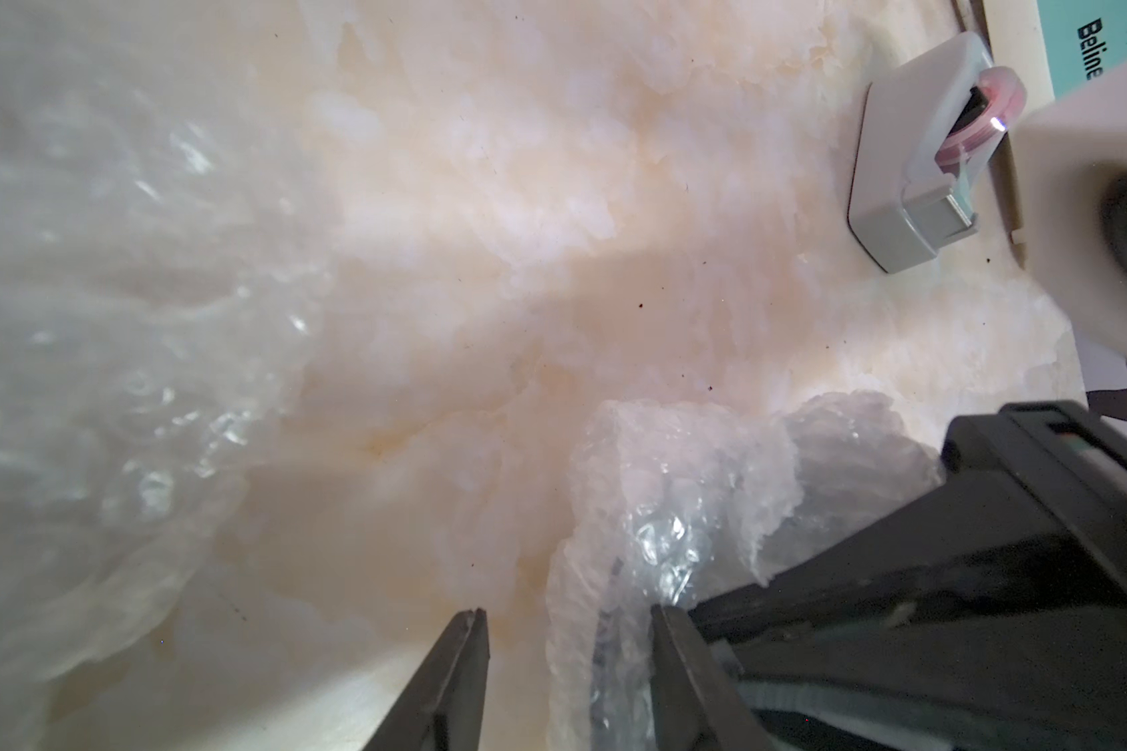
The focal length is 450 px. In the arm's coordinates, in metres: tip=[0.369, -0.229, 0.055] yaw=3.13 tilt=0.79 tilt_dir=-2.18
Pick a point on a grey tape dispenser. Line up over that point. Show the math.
Grey tape dispenser: pixel (922, 173)
Where the gripper would land: (496, 596)
Gap right in the image ≈ 0.215 m
Gap up in the image ≈ 0.173 m
Image right, in the arm's axes = (cos(yaw), sin(yaw)) = (cos(3.13), sin(3.13)) = (-1.000, 0.012)
Image up, in the arm's axes = (-sin(yaw), cos(yaw)) = (-0.012, -1.000)
Move = gap right * image right + gap up * image up = 0.215 * (-1.000, 0.012) + 0.173 * (-0.012, -1.000) = (-0.217, -0.170) m
Goal = tip + move = (0.369, -0.229) + (-0.217, -0.170) = (0.152, -0.399) m
Length of the move = sqrt((-0.217)^2 + (-0.170)^2) = 0.276 m
Already lined up (within 0.02 m)? 0.276 >= 0.02, so no
